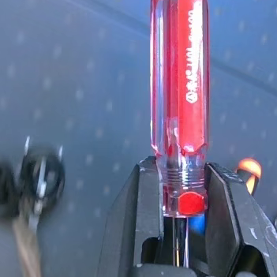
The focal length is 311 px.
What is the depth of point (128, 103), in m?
0.243
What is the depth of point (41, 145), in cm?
24.0
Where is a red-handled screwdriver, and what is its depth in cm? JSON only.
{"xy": [178, 83], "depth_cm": 10.9}
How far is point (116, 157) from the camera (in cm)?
26.0
